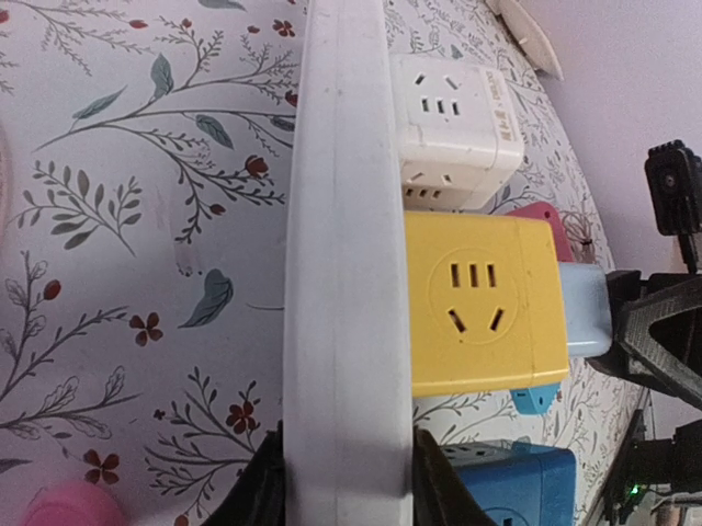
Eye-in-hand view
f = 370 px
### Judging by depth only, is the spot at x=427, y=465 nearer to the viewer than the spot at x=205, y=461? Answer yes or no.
Yes.

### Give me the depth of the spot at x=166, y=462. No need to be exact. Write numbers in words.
Eleven centimetres.

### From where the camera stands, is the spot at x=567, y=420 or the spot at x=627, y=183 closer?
The spot at x=567, y=420.

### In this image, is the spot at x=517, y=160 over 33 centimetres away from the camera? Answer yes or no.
No.

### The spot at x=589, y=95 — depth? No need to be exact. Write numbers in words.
Fifty-one centimetres.

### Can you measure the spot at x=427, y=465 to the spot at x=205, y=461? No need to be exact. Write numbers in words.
Nine centimetres.

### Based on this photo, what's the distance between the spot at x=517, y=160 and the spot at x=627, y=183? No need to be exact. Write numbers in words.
Fifty-three centimetres.

